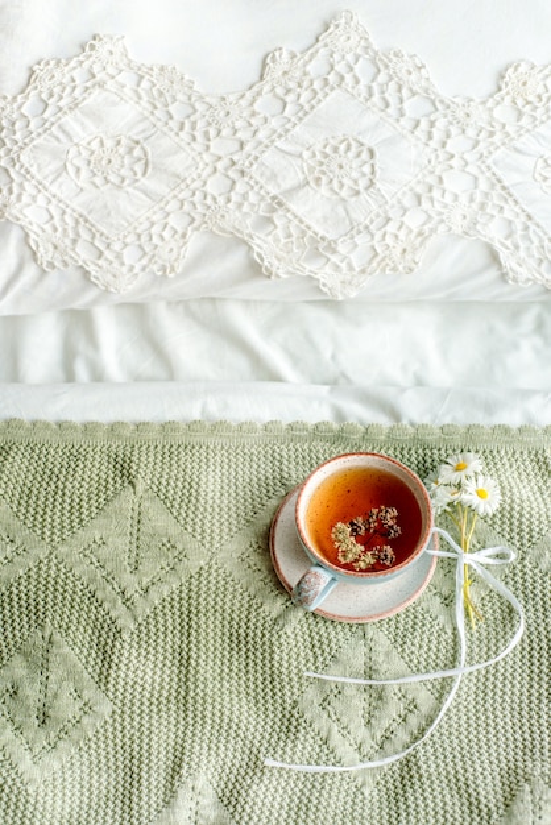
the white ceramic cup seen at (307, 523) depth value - 92.6 cm.
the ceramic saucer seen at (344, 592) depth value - 92.9 cm.
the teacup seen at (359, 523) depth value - 92.6 cm.
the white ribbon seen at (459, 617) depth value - 93.6 cm.
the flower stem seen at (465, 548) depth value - 94.9 cm.
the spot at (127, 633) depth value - 94.2 cm.
